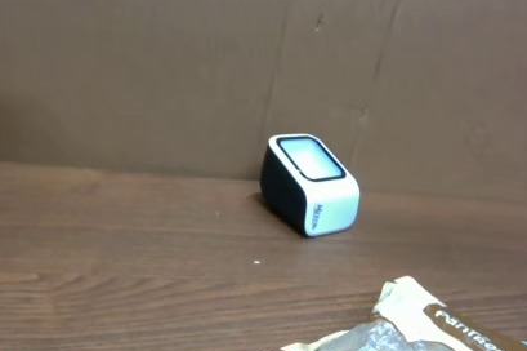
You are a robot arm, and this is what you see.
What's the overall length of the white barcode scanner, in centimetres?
Probably 14.4 centimetres.
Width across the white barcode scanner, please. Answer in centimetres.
That'd be about 10.3 centimetres.
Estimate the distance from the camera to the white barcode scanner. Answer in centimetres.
Roughly 49.1 centimetres from the viewpoint.
